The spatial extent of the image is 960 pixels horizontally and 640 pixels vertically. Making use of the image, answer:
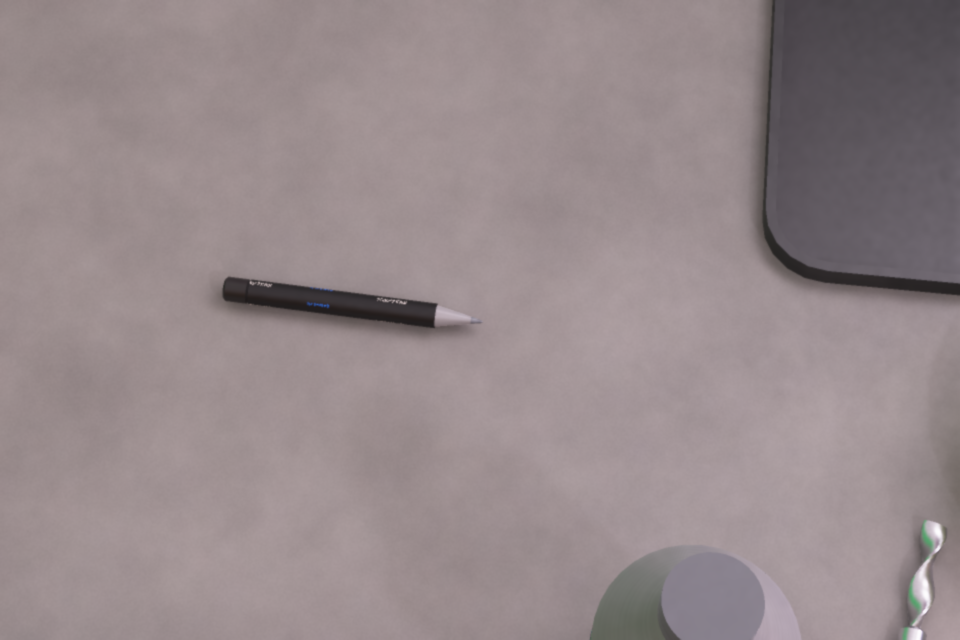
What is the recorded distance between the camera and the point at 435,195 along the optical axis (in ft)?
2.534

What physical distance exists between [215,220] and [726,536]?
24.2cm

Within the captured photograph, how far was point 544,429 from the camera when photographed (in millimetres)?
727

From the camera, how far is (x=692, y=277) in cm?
75.6

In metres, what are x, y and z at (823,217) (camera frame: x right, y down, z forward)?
(0.140, -0.042, 0.765)

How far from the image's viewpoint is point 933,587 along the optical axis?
695mm

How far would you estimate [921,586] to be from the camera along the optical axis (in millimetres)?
693

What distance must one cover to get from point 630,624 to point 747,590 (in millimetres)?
43

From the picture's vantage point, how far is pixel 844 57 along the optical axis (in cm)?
79.8

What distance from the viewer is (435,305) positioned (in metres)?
0.740

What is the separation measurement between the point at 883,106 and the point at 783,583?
0.703 ft

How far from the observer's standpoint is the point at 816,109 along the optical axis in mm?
787

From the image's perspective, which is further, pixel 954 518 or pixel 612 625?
pixel 954 518

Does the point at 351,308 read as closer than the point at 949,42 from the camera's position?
Yes

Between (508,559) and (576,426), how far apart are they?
0.197ft

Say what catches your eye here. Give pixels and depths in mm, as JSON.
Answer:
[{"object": "pen", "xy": [341, 303], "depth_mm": 740}]

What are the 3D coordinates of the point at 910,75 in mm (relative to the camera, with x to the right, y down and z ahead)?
(182, -103, 794)

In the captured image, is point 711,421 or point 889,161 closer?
point 711,421
